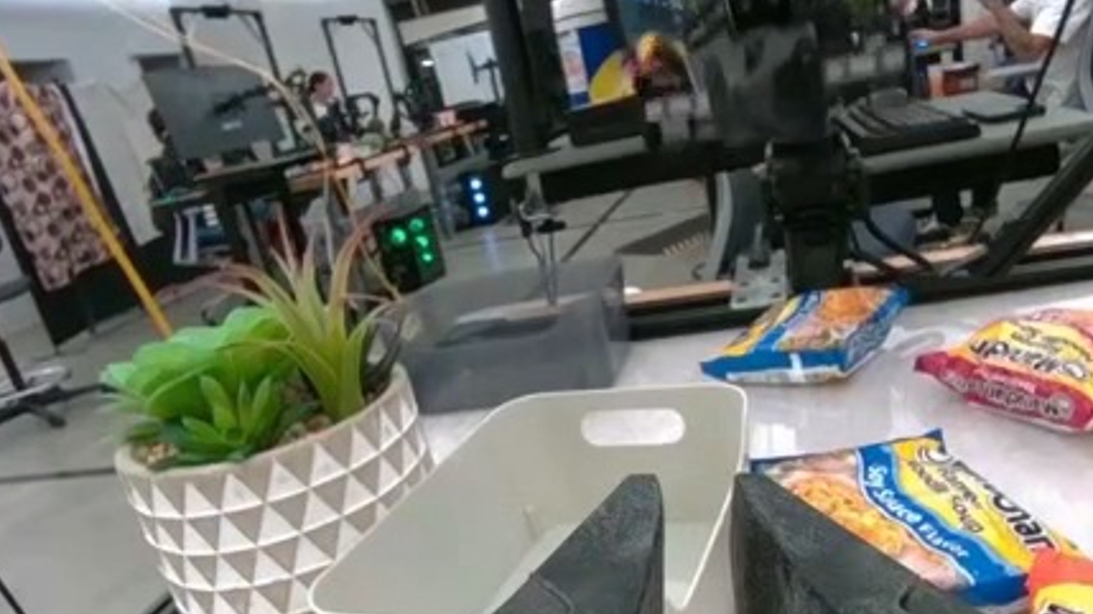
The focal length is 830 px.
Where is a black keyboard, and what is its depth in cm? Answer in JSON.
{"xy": [895, 128], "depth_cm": 110.3}
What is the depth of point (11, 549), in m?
2.714
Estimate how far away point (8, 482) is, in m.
3.328
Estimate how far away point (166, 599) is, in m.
0.462
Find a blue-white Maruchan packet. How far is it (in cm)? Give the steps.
Location: (816, 335)
Endpoints: (724, 350), (891, 326)
Size in pixels = √((891 - 724)² + (350 - 326)²) = 169 px
Physical size ≈ 12.8 cm
Depth = focal length × physical size / size in pixels = 830 × 12.8 / 169 = 62.9 cm
